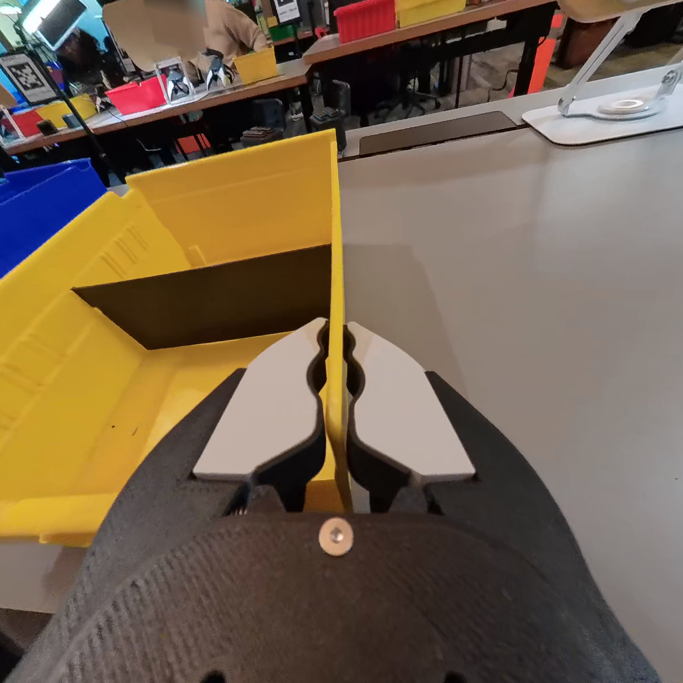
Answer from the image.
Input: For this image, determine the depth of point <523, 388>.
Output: 182 millimetres
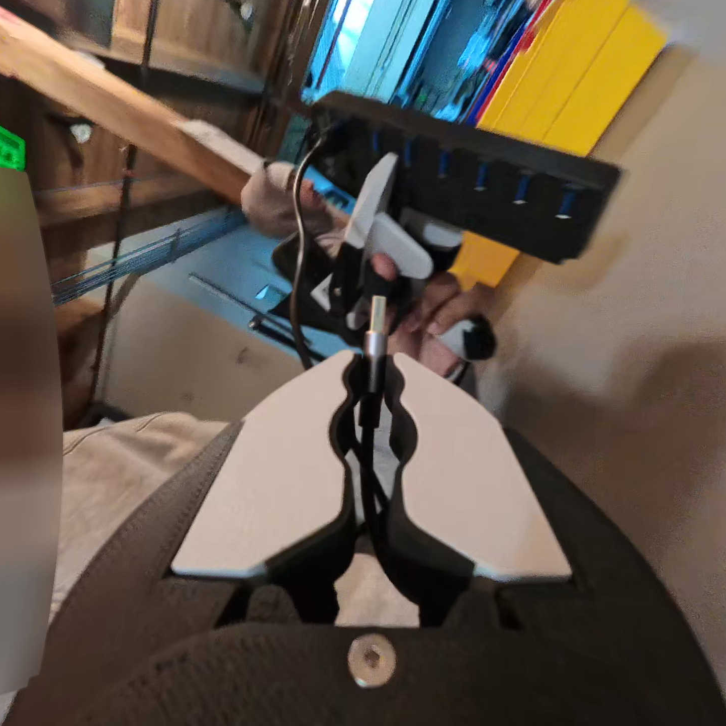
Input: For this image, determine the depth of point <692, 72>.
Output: 315 millimetres
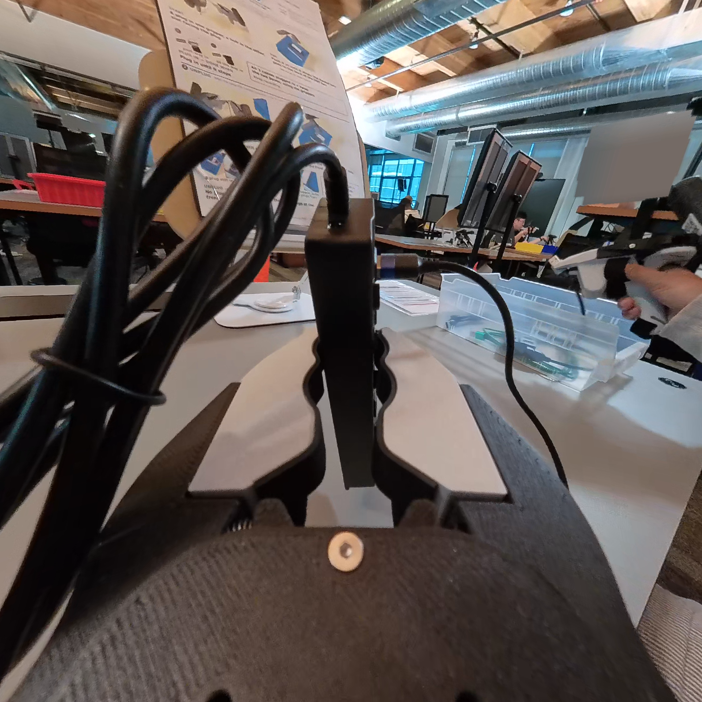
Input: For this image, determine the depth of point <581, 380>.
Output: 418 millimetres
